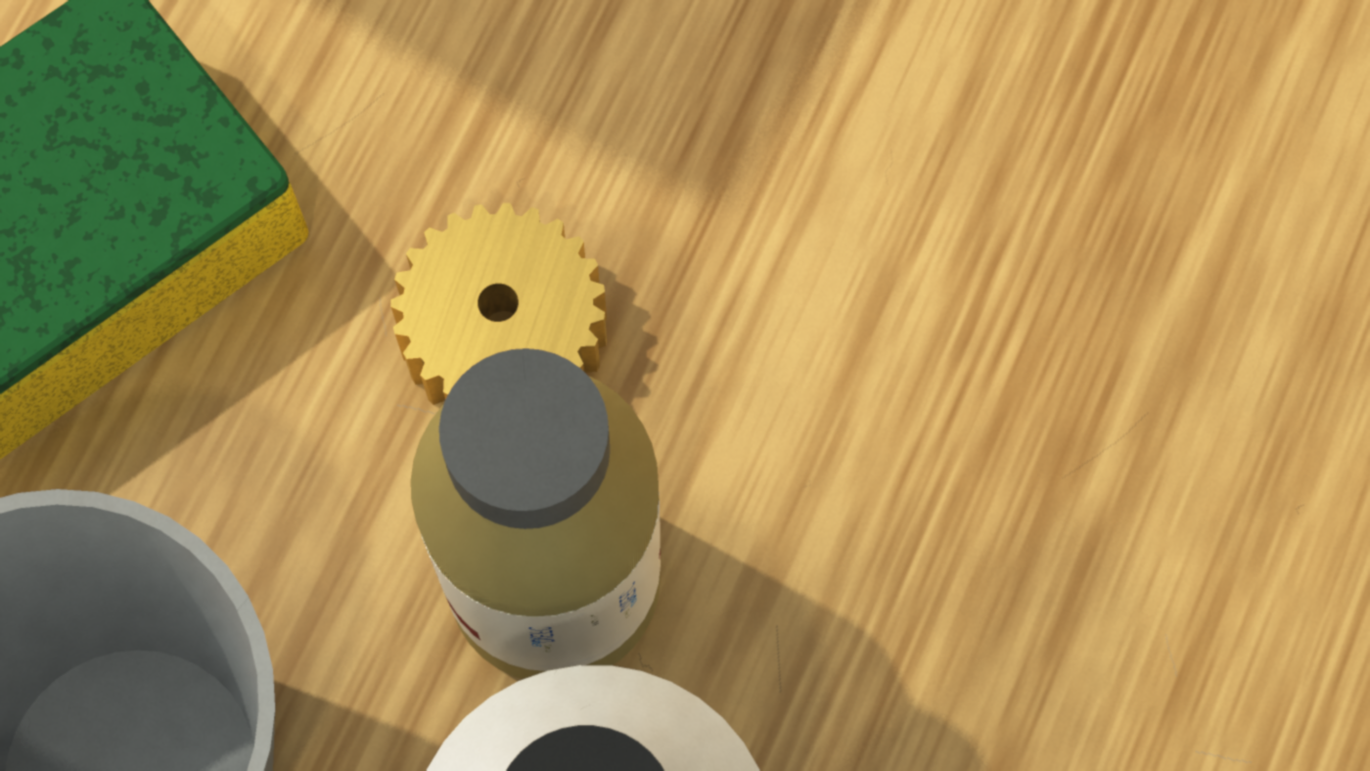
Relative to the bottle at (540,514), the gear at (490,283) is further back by 11.4cm.
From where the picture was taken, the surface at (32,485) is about 54.9cm away.
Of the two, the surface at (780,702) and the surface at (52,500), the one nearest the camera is the surface at (52,500).
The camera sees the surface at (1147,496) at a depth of 54.9cm.
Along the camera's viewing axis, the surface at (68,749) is 52.7cm out.
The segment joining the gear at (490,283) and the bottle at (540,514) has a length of 12.4cm.
